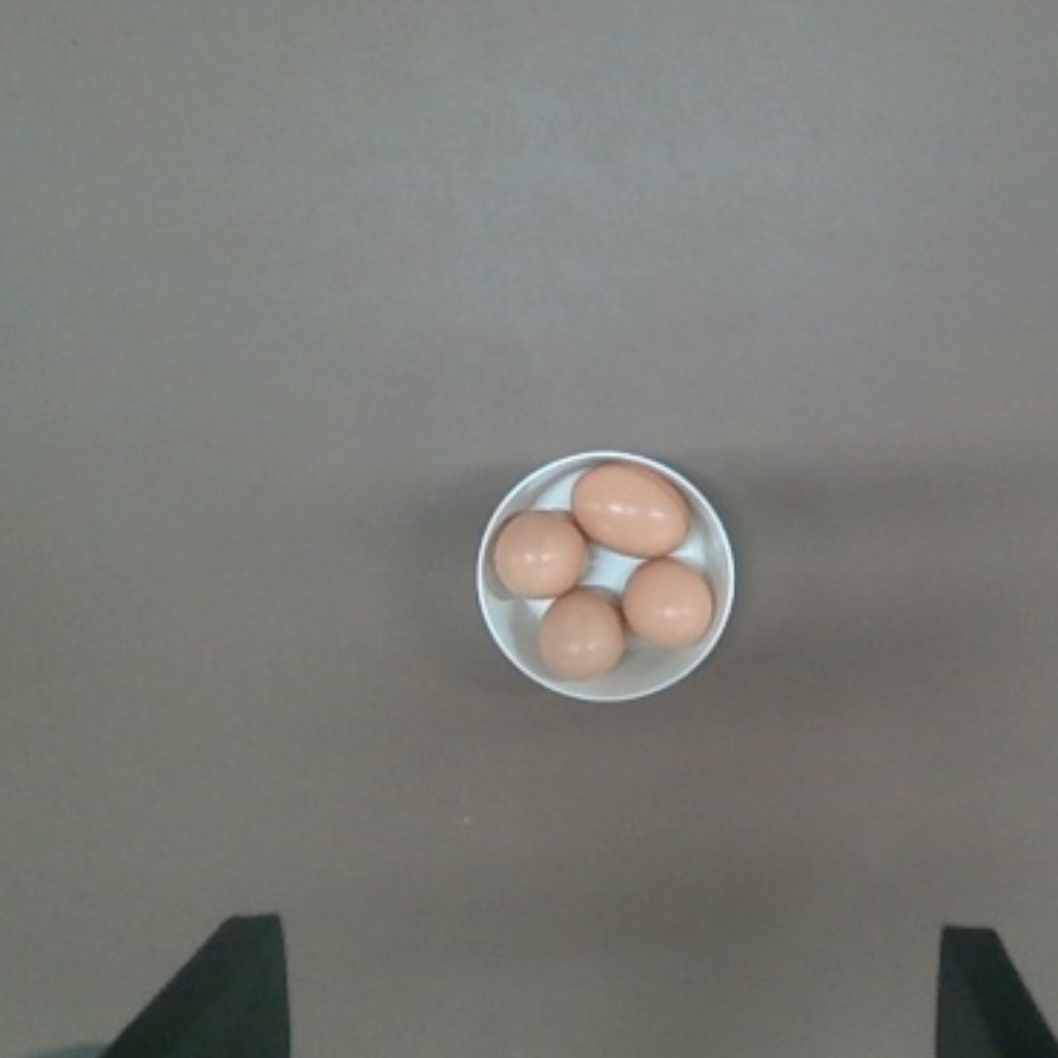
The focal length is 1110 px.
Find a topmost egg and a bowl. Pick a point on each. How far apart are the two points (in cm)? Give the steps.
Topmost egg: pixel (626, 506), depth ≈ 51.4 cm
Bowl: pixel (652, 669), depth ≈ 53.2 cm
Difference across the image ≈ 7.8 cm
Depth difference = 53.2 - 51.4 = 1.8 cm
Total distance = √(difference across the image² + depth difference²) = √(7.8² + 1.8²) = 8.0 cm
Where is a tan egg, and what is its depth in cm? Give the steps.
Position in the image: (666, 592)
Edge pixels: (628, 582), (710, 623)
Size in the image = √((710 - 628)² + (623 - 582)²) = 92 px
Real size ≈ 4.3 cm
Distance = focal length · real size / size in the image = 1110 · 4.3 / 92 = 51.9 cm
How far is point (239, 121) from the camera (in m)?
0.514
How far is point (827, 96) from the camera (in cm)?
51.6
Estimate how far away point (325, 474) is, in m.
0.548
